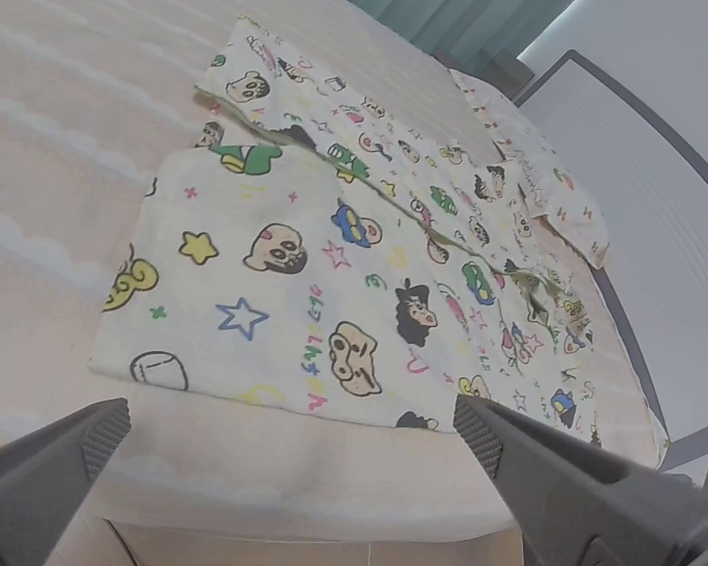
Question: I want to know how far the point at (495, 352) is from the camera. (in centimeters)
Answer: 34.8 centimeters

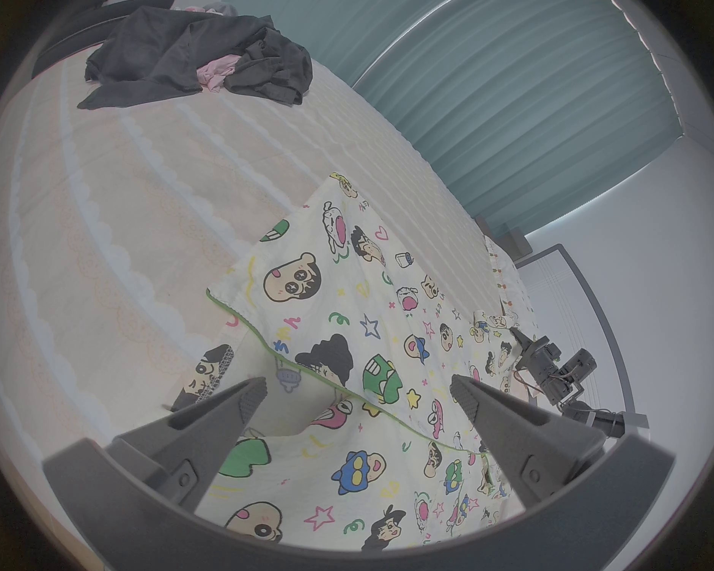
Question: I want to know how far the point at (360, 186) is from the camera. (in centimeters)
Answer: 31.1 centimeters

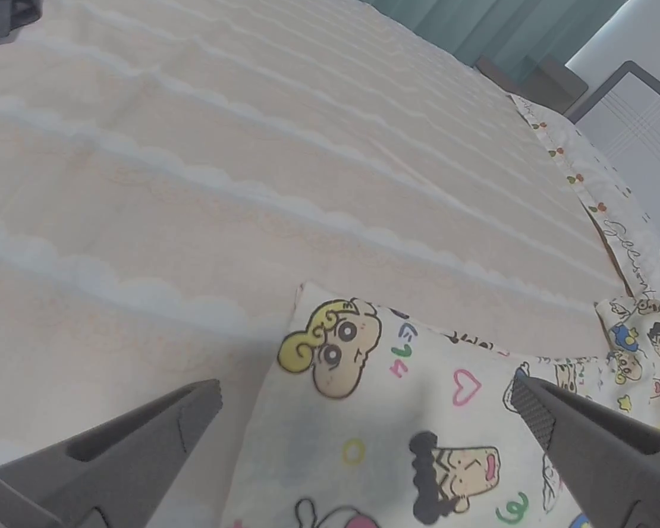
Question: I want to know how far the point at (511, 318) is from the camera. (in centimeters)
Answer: 21.8 centimeters

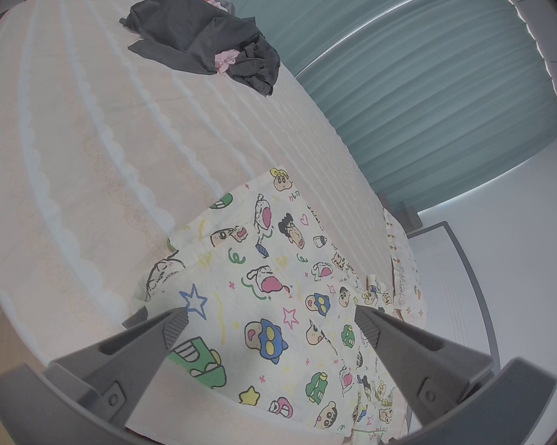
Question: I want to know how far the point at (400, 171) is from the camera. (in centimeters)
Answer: 138.3 centimeters

